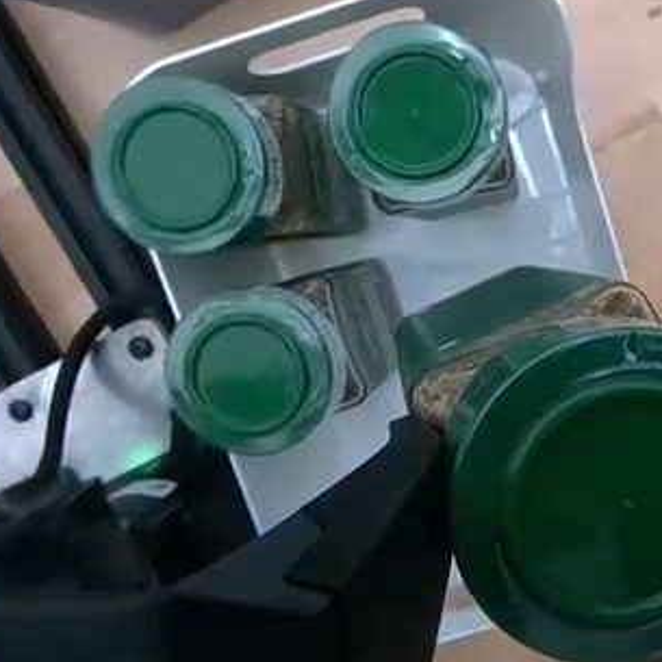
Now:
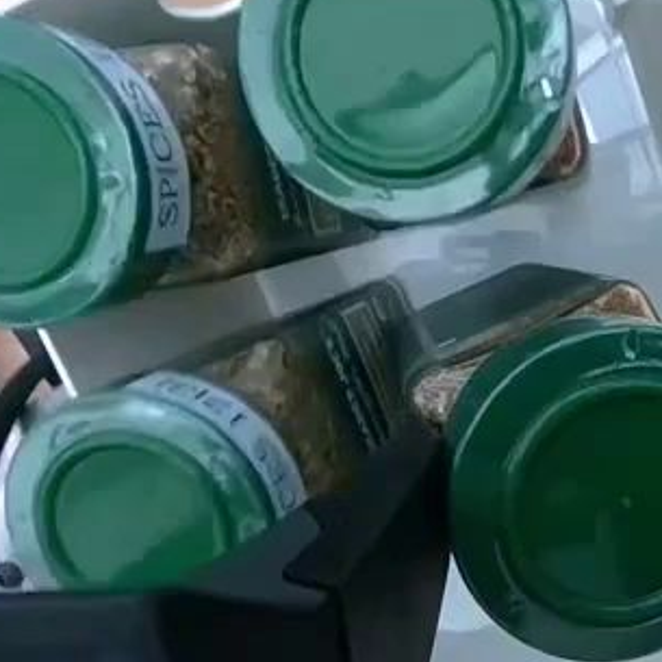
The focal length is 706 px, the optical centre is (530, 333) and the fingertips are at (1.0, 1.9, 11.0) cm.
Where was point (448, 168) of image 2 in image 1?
[437, 174]
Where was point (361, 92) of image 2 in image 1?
[390, 131]
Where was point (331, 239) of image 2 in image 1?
[341, 226]
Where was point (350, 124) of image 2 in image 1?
[383, 148]
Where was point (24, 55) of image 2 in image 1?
[206, 101]
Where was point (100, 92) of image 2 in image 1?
[248, 123]
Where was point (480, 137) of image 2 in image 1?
[457, 159]
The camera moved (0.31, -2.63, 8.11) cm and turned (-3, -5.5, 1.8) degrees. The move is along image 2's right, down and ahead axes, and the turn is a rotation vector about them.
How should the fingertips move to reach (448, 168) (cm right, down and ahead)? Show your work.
In image 1: (437, 174)
Lens distortion: small
Without the rotation = (437, 174) rotated by (3, 5.5, -1.8) degrees = (499, 138)
Disparity in x = 499 - 448 = 51 px
Pixels from centre = 499 - 530 = -31 px
Depth = (focal length * move right - pixels from centre * move ahead) / disparity = (706 * 0.31 - (-31) * 8.11) / 51 = (218.86 - (-251.41)) / 51 = 470.27 / 51 = 9.2 cm
Right of the camera = (x - centre x) * depth / focal length = (448 - 530) * 9.2 / 706 = -1.1 cm
Down from the camera = (y - centre y) * depth / focal length = (168 - 333) * 9.2 / 706 = -2.2 cm
From the fingertips = (right, down, depth) - fingertips = (-1.1, -2.2, 9.2) - (1.0, 1.9, 11.0) = (-2.1, -4.1, -1.8) cm
Would closing now pinch that exact spot? no
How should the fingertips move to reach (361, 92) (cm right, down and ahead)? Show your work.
In image 1: (390, 131)
Lens distortion: small
Without the rotation = (390, 131) rotated by (3, 5.5, -1.8) degrees = (451, 97)
Disparity in x = 451 - 361 = 90 px
Pixels from centre = 451 - 530 = -79 px
Depth = (focal length * move right - pixels from centre * move ahead) / disparity = (706 * 0.31 - (-79) * 8.11) / 90 = (218.86 - (-640.69)) / 90 = 859.55 / 90 = 9.6 cm
Right of the camera = (x - centre x) * depth / focal length = (361 - 530) * 9.6 / 706 = -2.3 cm
Down from the camera = (y - centre y) * depth / focal length = (92 - 333) * 9.6 / 706 = -3.3 cm
From the fingertips = (right, down, depth) - fingertips = (-2.3, -3.3, 9.6) - (1.0, 1.9, 11.0) = (-3.3, -5.2, -1.4) cm
Would closing now pinch that exact spot? no
